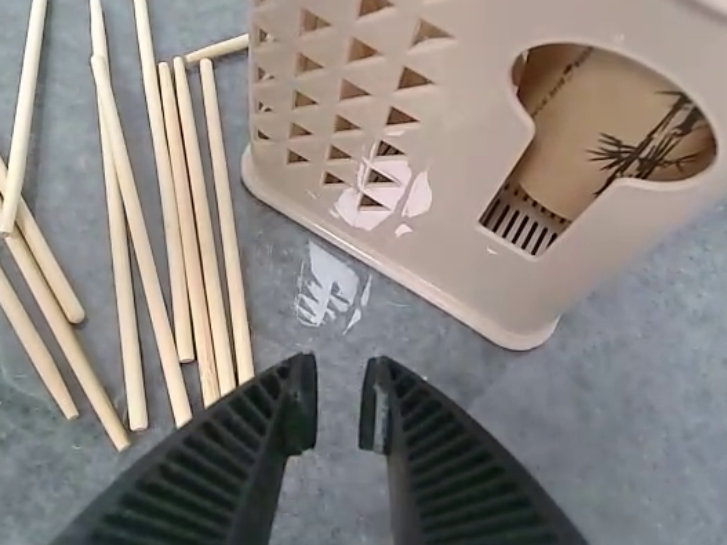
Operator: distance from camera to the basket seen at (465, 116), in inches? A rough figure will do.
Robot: About 6 in.
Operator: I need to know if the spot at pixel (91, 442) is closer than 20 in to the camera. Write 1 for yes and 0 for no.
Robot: 1
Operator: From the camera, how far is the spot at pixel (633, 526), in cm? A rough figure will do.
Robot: Maybe 23 cm.
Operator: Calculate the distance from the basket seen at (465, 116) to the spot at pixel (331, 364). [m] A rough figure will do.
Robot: About 0.11 m apart.
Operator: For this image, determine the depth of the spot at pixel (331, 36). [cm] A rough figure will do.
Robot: About 17 cm from the camera.
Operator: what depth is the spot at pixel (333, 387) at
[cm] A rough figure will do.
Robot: The spot at pixel (333, 387) sits about 23 cm away.
